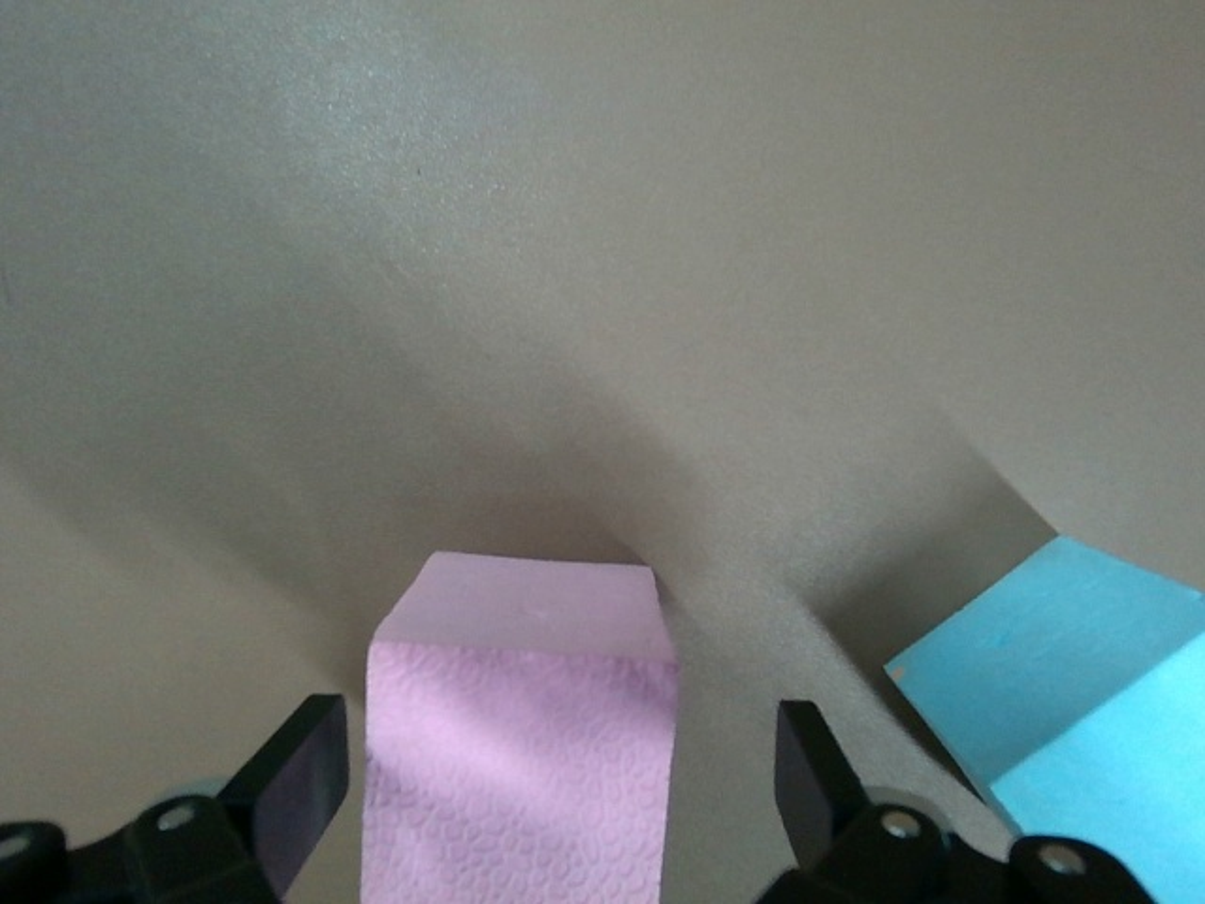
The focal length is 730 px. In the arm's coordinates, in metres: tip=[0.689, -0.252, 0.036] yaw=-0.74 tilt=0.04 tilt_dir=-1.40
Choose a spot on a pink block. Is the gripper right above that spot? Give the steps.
Pink block: pixel (526, 756)
Where the gripper would land: (562, 736)
Gap right in the image ≈ -0.005 m
Gap up in the image ≈ 0.010 m, after correcting for the viewing angle (in raw pixels, the point is below the landing spot)
Image right, in the arm's axes = (cos(yaw), sin(yaw)) = (cos(-0.74), sin(-0.74)) = (0.738, -0.674)
Image up, in the arm's axes = (-sin(yaw), cos(yaw)) = (0.674, 0.738)
Move = gap right × image right + gap up × image up = -0.005 × (0.738, -0.674) + 0.010 × (0.674, 0.738) = (0.003, 0.011) m
Goal = tip + move = (0.689, -0.252) + (0.003, 0.011) = (0.692, -0.241) m
Distance to move = √(0.003² + 0.011²) = 0.011 m
Lined up (within 0.02 m)? 0.011 < 0.02, so yes
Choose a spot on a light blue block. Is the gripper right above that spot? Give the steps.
Light blue block: pixel (1066, 669)
Where the gripper would land: (562, 736)
Gap right in the image ≈ 0.113 m
Gap up in the image ≈ 0.015 m
Image right, in the arm's axes = (cos(yaw), sin(yaw)) = (cos(-0.74), sin(-0.74)) = (0.738, -0.674)
Image up, in the arm's axes = (-sin(yaw), cos(yaw)) = (0.674, 0.738)
Move = gap right × image right + gap up × image up = 0.113 × (0.738, -0.674) + 0.015 × (0.674, 0.738) = (0.094, -0.065) m
Goal = tip + move = (0.689, -0.252) + (0.094, -0.065) = (0.783, -0.317) m
Distance to move = √(0.094² + (-0.065)²) = 0.114 m
Lined up (within 0.02 m)? 0.114 ≥ 0.02, so no
